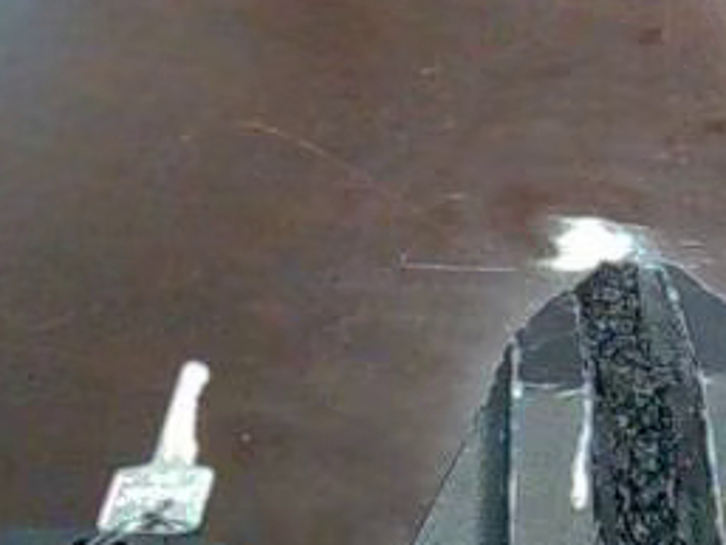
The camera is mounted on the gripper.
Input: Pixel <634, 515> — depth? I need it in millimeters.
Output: 76 mm
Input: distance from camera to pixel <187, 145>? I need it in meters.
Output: 0.384 m
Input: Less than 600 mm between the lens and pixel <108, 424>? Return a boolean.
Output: true
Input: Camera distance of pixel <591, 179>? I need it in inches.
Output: 12.8 in
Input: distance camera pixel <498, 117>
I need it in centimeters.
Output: 35.4 cm
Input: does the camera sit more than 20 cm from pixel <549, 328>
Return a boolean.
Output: false
